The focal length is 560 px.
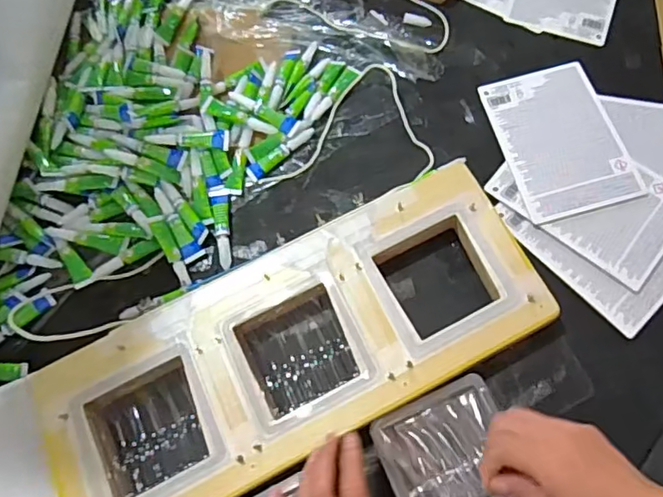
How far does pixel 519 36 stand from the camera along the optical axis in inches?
23.66

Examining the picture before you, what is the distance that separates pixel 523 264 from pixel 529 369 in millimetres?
94

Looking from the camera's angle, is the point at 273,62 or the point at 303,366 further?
the point at 273,62

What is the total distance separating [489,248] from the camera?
494 mm

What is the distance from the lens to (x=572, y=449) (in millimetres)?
371

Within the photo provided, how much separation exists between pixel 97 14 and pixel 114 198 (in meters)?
0.247

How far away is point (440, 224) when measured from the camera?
544 millimetres

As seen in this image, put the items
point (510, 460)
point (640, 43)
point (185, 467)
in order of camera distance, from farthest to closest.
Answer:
1. point (640, 43)
2. point (185, 467)
3. point (510, 460)

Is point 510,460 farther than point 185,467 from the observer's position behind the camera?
No

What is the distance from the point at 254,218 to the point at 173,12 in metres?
0.281

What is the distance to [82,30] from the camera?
0.656 m

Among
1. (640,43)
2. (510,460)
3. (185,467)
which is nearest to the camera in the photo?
(510,460)

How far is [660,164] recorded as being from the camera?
526mm

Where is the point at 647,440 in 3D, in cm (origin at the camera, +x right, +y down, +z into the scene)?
(26.4, 15.9, 46.2)

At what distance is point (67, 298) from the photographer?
0.569m

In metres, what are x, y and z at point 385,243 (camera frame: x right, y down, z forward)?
(0.051, -0.006, 0.507)

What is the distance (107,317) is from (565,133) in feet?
1.583

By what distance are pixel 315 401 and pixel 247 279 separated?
121 mm

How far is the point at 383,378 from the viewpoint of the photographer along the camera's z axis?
46.9 cm

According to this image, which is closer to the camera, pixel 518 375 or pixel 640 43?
pixel 518 375

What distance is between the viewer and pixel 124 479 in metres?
0.483

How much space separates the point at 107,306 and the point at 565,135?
0.480m

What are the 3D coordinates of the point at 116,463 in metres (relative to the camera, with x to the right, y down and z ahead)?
(-0.171, 0.171, 0.487)
